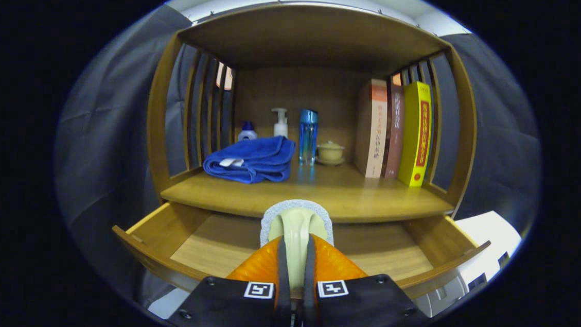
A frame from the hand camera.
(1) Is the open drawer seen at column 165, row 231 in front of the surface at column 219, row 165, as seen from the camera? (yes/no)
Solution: yes
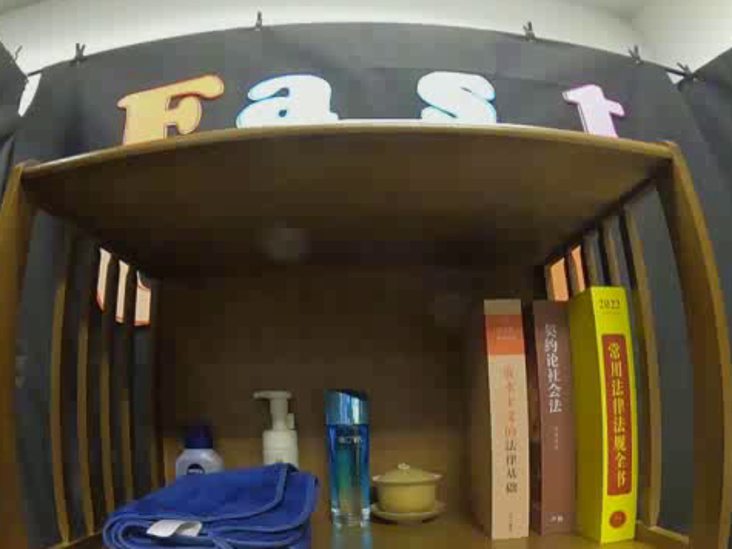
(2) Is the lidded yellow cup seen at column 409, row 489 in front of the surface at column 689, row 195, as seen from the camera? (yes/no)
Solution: no
